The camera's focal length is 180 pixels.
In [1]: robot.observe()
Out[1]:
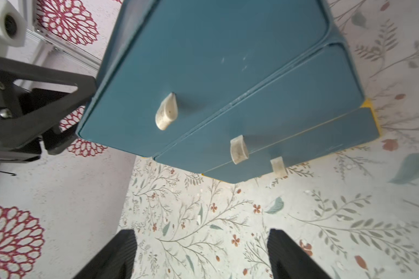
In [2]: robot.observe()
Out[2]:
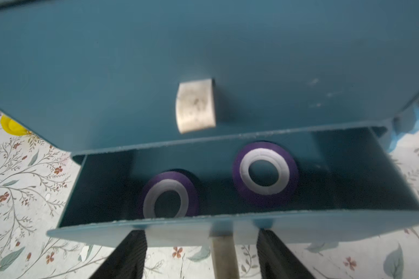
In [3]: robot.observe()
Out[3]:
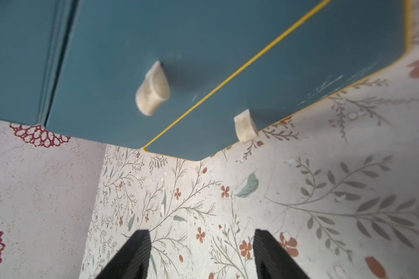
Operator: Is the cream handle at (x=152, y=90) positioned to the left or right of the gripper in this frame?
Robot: left
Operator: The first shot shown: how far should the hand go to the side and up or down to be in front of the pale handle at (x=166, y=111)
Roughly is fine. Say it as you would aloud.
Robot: left by twenty-three millimetres and up by fifty millimetres
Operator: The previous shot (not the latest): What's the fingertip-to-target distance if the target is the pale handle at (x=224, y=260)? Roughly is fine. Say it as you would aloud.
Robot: twenty millimetres
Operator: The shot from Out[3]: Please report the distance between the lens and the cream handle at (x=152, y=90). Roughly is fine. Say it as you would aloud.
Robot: eighty millimetres
